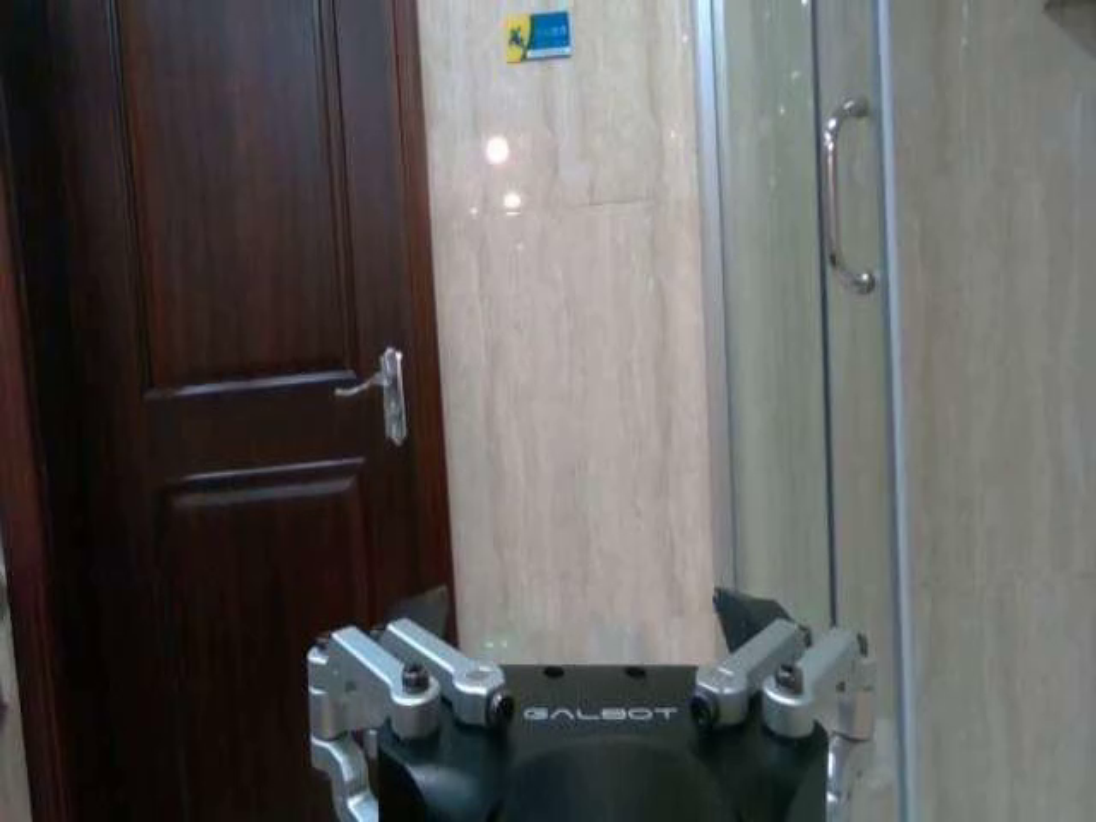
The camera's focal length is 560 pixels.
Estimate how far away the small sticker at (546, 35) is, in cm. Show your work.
True size ~ 11.6 cm
Opposite edges: (507, 39), (569, 34)
Apparent size = sqrt((569 - 507)**2 + (39 - 34)**2) = 62 px
Depth = focal length * true size / apparent size = 560 * 11.6 / 62 = 104.8 cm
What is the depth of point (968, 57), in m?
1.10
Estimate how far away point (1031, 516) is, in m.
1.13
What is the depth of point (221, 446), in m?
1.15
